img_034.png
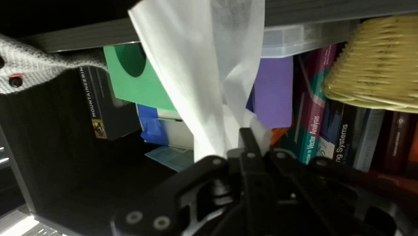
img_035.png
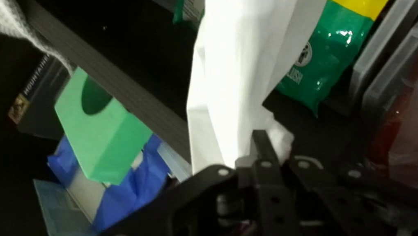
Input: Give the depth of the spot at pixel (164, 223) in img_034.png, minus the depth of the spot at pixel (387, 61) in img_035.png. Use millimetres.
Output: -193mm.
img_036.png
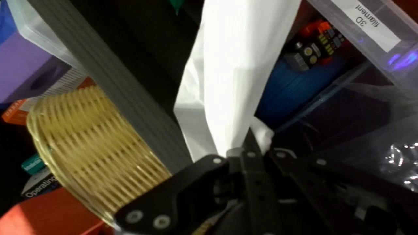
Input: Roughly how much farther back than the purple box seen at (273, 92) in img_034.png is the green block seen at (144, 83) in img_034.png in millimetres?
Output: About 45mm.
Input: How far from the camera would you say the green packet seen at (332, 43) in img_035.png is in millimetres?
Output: About 300mm.
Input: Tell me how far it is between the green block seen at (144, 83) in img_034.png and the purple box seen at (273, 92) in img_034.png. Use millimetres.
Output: About 150mm.
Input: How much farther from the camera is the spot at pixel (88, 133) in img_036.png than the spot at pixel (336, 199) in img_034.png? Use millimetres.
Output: 98mm.
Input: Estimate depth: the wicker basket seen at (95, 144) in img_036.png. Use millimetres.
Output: About 183mm.
